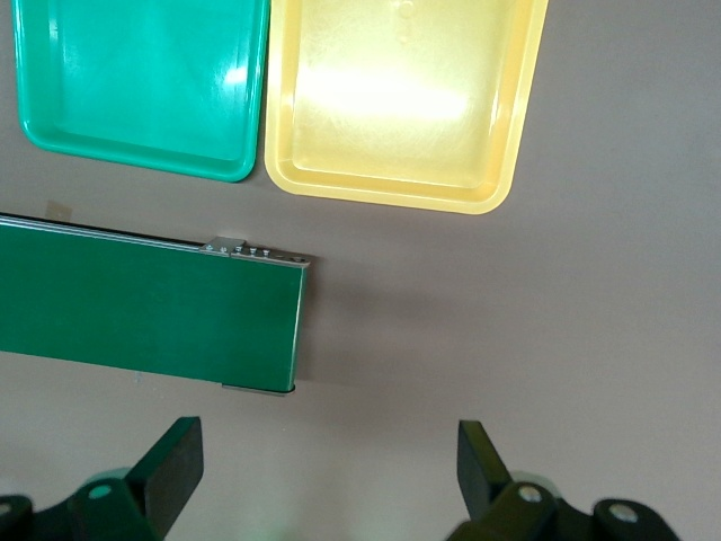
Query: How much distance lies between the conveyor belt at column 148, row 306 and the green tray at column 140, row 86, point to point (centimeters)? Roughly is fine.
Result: 24
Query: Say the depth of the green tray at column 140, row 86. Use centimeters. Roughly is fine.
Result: 47
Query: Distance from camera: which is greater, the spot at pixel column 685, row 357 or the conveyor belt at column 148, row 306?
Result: spot at pixel column 685, row 357
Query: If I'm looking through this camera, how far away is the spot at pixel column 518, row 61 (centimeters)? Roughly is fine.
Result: 43
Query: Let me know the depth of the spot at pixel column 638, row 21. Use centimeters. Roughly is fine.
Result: 44
